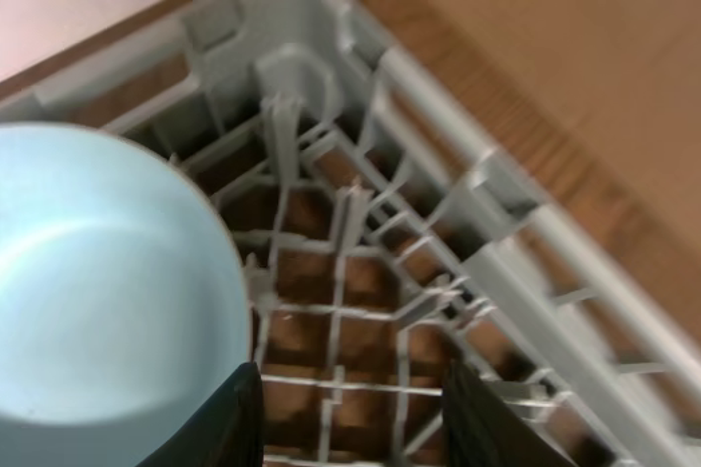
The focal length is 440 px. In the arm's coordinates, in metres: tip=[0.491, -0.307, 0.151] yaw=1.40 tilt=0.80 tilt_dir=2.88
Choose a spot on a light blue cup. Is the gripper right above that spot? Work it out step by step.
Light blue cup: at (91, 305)
Going straight down, the gripper lands at: (334, 402)
Gap right in the image: about -0.098 m
Gap up in the image: about 0.034 m
Image right, in the arm's axes = (cos(yaw), sin(yaw)) = (cos(1.40), sin(1.40)) = (0.170, 0.985)
Image up, in the arm's axes = (-sin(yaw), cos(yaw)) = (-0.985, 0.170)
Move = gap right * image right + gap up * image up = -0.098 * (0.170, 0.985) + 0.034 * (-0.985, 0.170) = (-0.050, -0.091) m
New position = tip + move = (0.491, -0.307) + (-0.050, -0.091) = (0.441, -0.398) m
Distance to move = sqrt((-0.050)^2 + (-0.091)^2) = 0.104 m
Lined up (within 0.02 m)? 0.104 >= 0.02, so no
